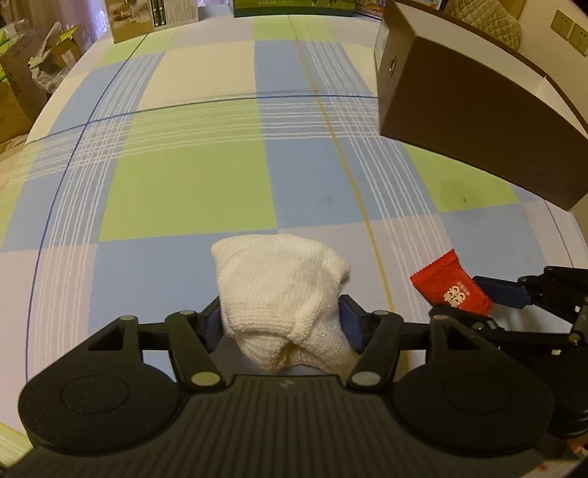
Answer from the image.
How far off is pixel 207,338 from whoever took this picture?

I'd say 10.3 cm.

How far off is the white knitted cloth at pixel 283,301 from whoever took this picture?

I'd say 12.2 cm.

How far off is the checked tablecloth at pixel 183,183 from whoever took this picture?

I'd say 21.8 cm.

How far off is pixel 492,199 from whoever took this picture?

I'd say 23.7 cm.

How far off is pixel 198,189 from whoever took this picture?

I'd say 21.5 cm.

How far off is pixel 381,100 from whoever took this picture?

I'd say 27.2 cm.

